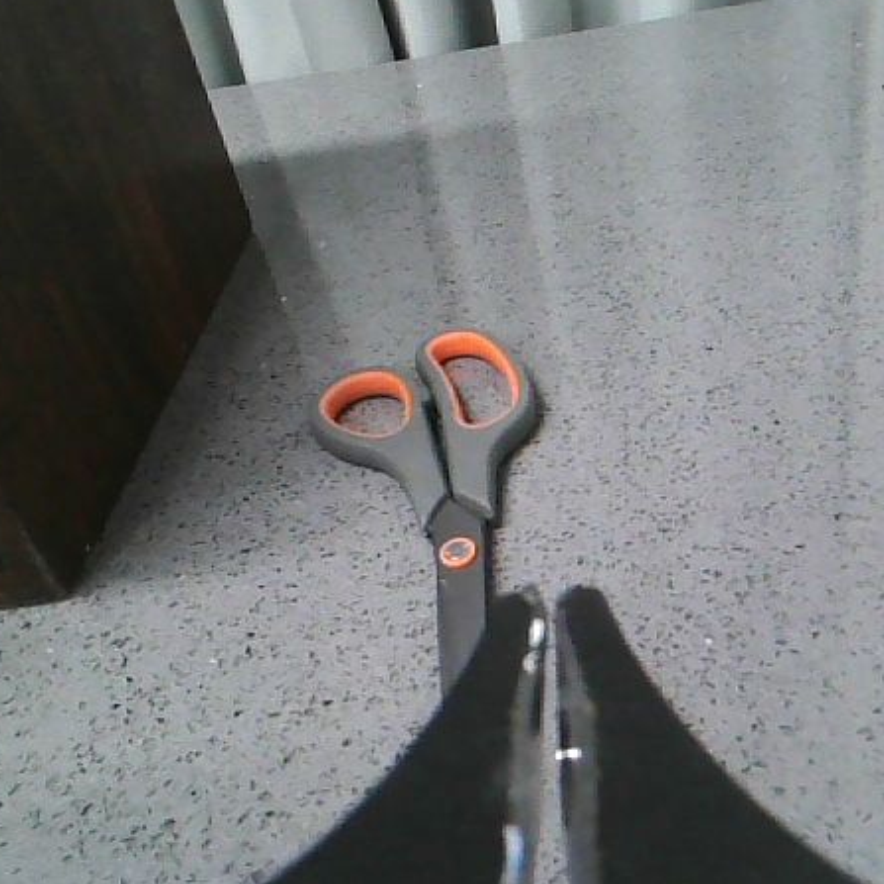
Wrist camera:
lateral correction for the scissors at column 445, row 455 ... left
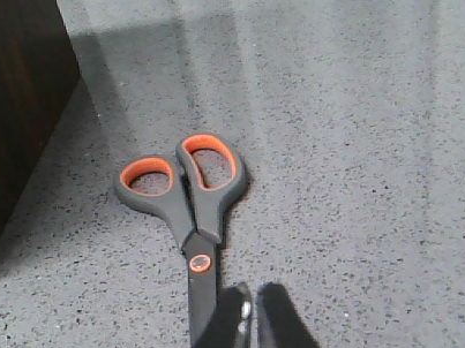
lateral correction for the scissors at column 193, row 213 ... left
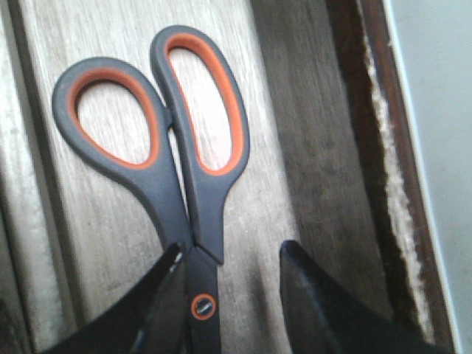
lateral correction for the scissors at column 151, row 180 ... left
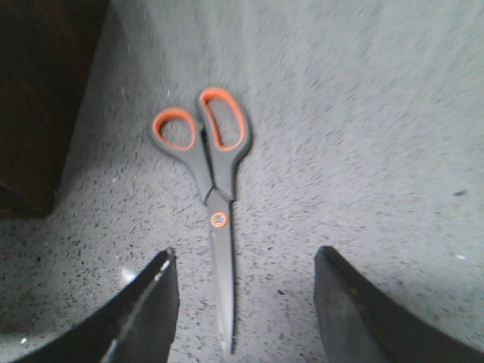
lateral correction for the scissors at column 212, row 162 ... left
